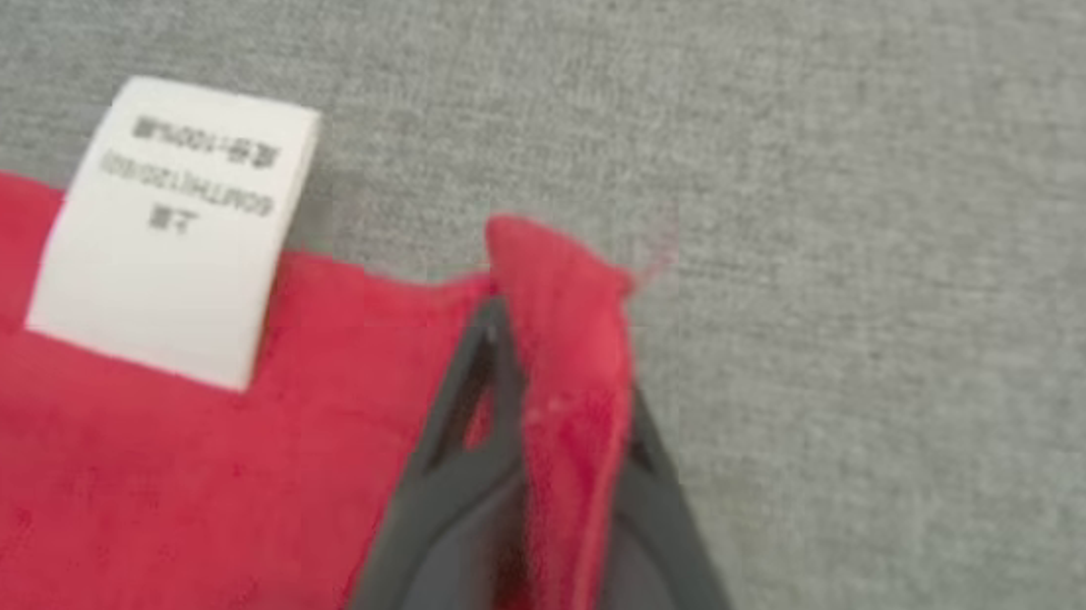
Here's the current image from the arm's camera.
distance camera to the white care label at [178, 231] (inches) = 3.9
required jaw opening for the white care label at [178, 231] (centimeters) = 2.4
